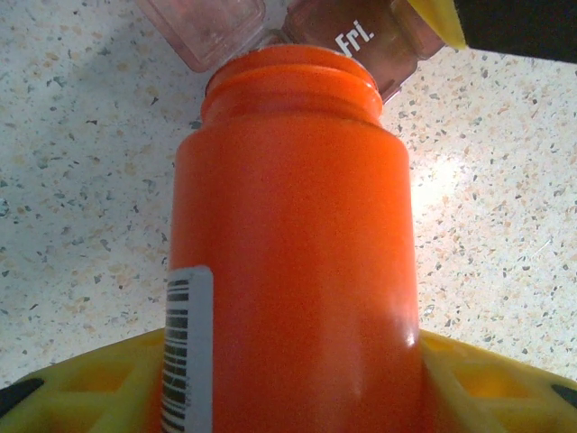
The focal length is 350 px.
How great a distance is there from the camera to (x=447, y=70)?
5.36 inches

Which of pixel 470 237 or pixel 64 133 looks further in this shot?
pixel 470 237

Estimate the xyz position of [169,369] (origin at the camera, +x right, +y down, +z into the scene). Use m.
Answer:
(-0.022, 0.028, 0.064)

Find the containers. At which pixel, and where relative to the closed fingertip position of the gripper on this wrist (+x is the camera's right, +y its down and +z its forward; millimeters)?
(361, 37), offset (21, -88, 13)

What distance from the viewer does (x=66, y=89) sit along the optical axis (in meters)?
0.11

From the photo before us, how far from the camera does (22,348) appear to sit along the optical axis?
0.423ft

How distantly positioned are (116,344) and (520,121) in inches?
6.60

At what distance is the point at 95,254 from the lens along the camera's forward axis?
0.13m

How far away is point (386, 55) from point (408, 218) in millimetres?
62

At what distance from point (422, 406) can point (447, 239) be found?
9.7cm

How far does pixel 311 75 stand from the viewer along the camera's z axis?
67 millimetres

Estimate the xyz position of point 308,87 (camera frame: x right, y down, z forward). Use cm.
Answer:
(0.4, -2.5, 6.7)

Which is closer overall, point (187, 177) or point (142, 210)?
point (187, 177)

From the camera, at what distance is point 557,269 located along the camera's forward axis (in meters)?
0.17

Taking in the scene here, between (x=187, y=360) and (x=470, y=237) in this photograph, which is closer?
(x=187, y=360)

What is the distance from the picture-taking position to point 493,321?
167mm

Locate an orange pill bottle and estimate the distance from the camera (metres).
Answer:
(294, 234), 0.059 metres

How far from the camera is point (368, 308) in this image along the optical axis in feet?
0.20

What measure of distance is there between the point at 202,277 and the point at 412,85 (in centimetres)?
11.5
